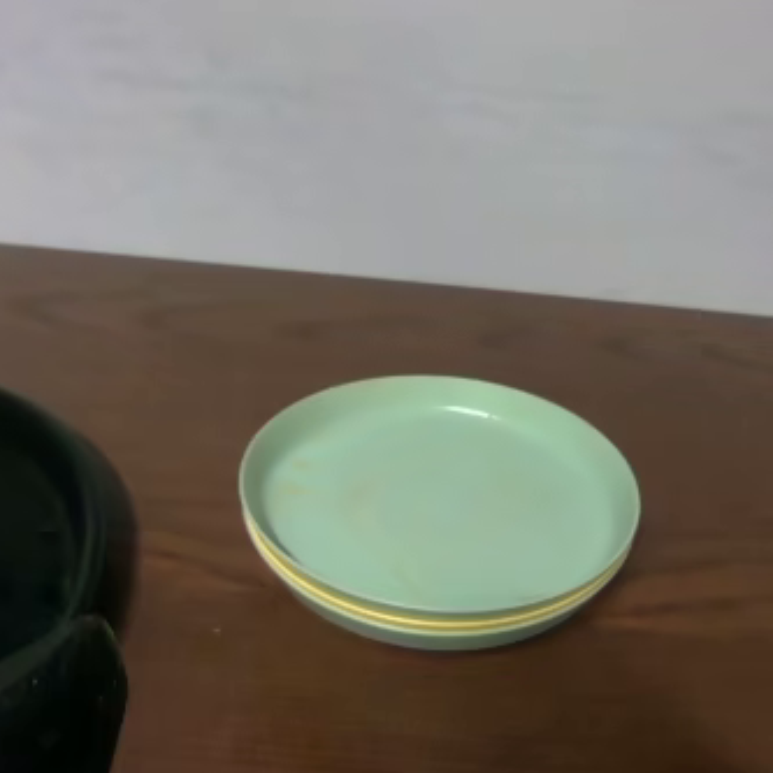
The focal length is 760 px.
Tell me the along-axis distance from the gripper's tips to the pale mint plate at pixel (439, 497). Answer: Around 24 cm forward.
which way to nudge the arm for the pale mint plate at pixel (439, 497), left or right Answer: Left, judging by the image.
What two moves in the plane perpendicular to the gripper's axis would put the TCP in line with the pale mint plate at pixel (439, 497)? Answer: It's 2 cm left and 13 cm down in the gripper's frame.
